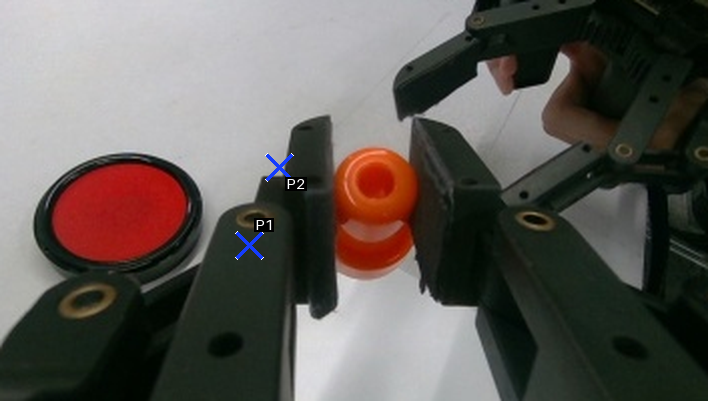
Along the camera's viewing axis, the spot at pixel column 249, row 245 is 7.0 cm out.
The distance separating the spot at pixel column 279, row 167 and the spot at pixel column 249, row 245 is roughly 17.8 cm.
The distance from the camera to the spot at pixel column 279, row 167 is 24.5 cm.
